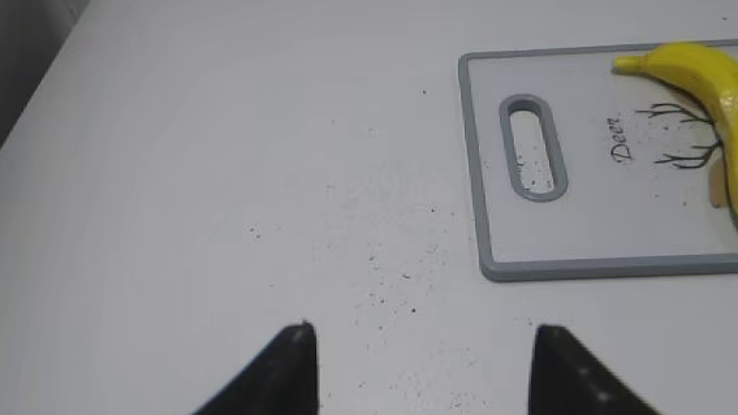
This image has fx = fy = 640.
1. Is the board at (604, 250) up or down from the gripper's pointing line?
down
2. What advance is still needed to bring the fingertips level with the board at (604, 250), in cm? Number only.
27.9
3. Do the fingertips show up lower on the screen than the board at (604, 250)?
yes
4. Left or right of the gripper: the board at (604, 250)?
right
